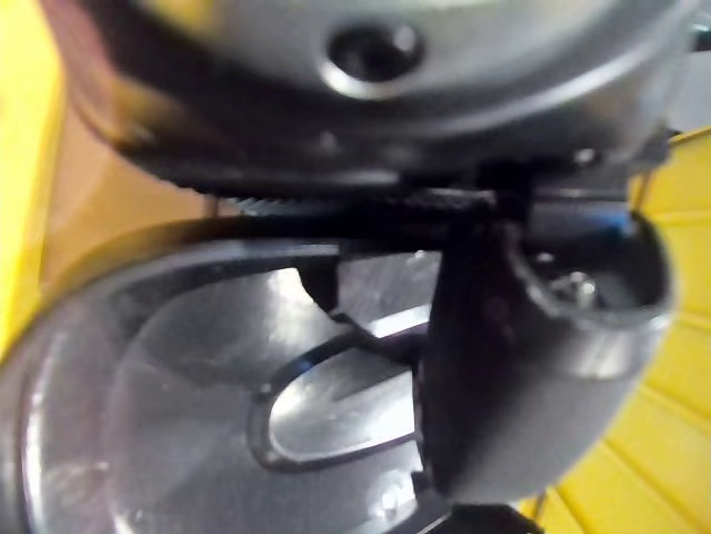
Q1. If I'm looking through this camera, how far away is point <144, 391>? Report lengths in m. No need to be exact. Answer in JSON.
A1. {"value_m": 0.08}

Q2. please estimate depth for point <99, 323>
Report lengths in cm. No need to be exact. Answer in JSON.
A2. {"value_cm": 7}

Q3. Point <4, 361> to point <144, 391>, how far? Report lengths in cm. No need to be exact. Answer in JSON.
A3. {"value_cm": 3}

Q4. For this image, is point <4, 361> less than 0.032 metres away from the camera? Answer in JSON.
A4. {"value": false}

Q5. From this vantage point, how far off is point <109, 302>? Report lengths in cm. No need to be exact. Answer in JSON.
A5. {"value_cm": 6}

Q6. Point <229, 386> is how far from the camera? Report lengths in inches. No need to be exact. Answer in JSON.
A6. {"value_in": 3}

